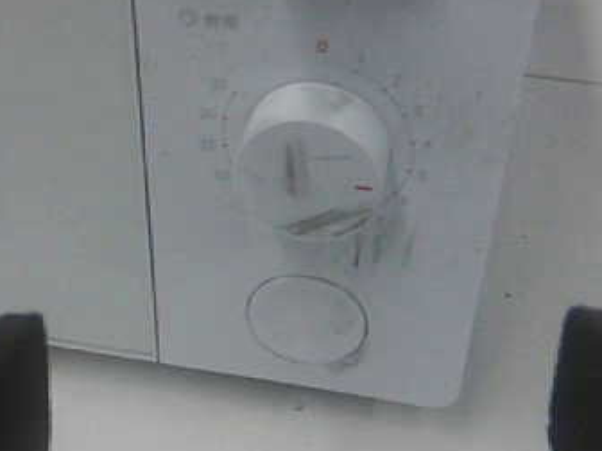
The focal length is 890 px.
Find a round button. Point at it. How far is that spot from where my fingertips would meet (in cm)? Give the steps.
Where the fingertips would meet: at (302, 375), depth ≈ 12.0 cm
Round button: at (307, 323), depth ≈ 26.0 cm
Forward = object depth − fingertip depth = 26.0 − 12.0 = 14.0 cm
Right of the fingertips ≈ 0.2 cm
Down from the fingertips ≈ 2.1 cm
Distance = √(forward² + right² + down²) = √(14.0² + 0.2² + 2.1²) = 14.2 cm
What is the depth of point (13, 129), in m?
0.240
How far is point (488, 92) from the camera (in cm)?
20.9
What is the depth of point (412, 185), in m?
0.227
